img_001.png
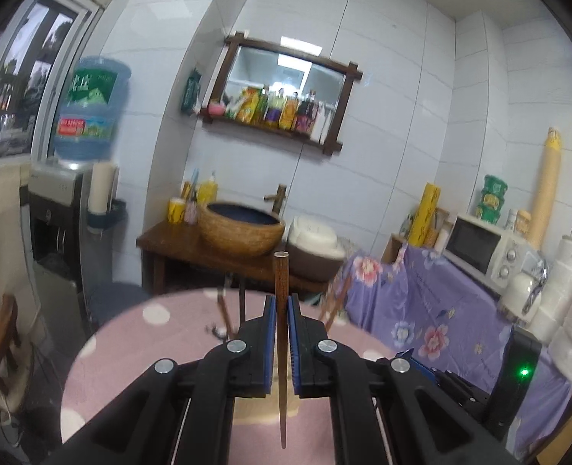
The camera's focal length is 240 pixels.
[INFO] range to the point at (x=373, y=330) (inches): 33.9
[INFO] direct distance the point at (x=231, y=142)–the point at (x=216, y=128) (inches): 4.7
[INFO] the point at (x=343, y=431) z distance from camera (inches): 1.6
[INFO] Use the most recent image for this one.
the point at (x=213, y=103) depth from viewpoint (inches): 39.9
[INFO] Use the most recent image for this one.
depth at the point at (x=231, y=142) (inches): 45.9
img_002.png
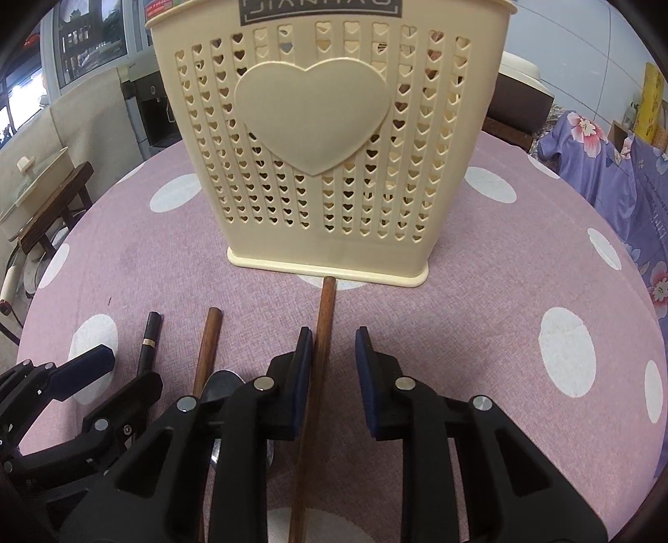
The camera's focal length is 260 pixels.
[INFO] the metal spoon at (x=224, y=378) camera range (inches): 3.8
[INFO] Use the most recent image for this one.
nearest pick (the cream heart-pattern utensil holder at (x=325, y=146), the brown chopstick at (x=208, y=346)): cream heart-pattern utensil holder
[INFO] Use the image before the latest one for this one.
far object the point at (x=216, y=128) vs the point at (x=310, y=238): point at (x=216, y=128)
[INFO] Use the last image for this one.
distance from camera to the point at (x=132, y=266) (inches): 6.5
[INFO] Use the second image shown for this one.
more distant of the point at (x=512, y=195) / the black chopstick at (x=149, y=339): point at (x=512, y=195)
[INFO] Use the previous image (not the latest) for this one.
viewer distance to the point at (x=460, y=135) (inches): 42.3
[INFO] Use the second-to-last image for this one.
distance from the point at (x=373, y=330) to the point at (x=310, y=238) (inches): 18.6
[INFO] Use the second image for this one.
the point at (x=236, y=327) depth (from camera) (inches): 5.3
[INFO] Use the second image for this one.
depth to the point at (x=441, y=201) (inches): 4.1
